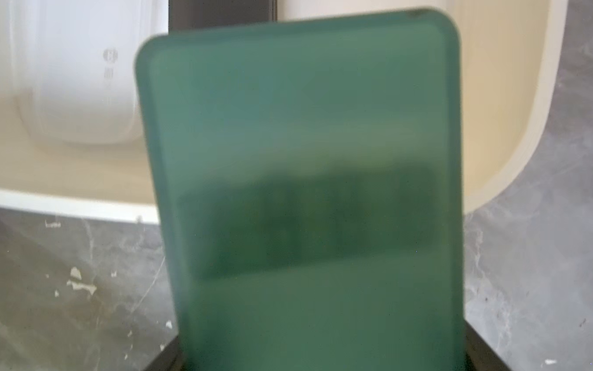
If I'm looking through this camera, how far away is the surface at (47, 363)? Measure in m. 0.268 meters
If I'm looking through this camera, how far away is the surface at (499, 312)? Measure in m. 0.218 meters
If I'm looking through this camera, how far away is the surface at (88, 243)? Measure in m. 0.256 meters
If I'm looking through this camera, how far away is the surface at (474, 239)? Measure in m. 0.216 meters
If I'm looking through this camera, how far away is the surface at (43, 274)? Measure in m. 0.262 meters
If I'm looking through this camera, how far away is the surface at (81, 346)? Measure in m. 0.263 meters
